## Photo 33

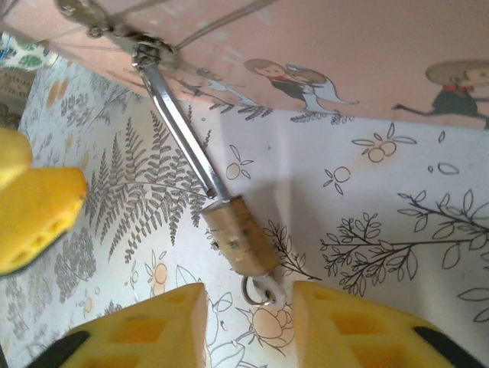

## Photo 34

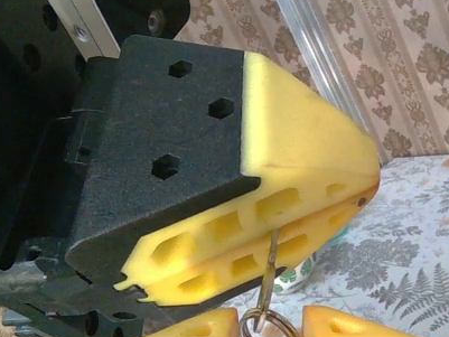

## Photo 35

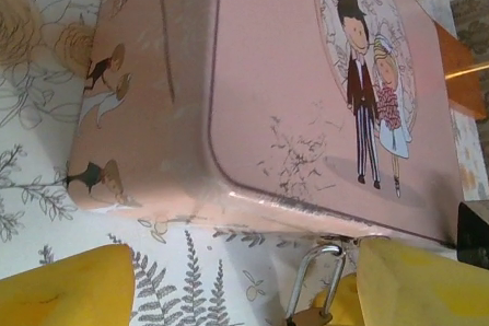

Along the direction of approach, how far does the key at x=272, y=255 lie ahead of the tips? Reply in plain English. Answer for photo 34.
Approximately 14mm.
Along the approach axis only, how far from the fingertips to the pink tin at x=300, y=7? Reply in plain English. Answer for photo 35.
Looks like 112mm.
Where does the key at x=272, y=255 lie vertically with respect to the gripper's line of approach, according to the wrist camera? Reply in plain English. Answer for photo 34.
9mm up in the wrist view.
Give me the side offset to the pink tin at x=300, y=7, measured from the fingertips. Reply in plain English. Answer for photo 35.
24mm right to line up with the pink tin at x=300, y=7.
